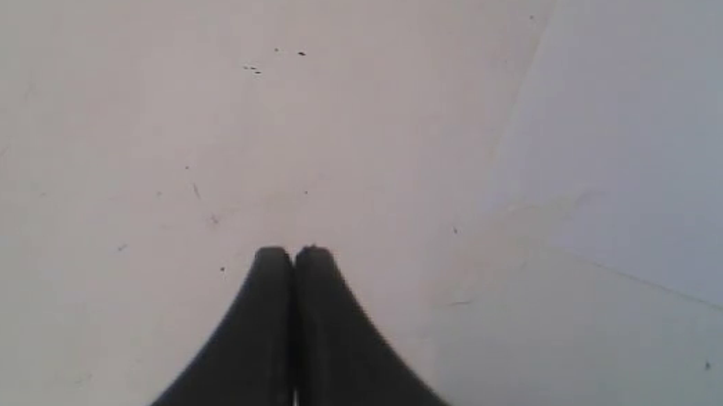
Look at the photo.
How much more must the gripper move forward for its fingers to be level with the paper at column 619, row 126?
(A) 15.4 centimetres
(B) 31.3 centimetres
A

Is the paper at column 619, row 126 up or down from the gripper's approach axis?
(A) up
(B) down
B

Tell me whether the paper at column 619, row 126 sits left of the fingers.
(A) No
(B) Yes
A

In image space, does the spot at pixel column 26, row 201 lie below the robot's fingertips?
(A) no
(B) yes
A

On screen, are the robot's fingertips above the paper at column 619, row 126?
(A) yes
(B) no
B

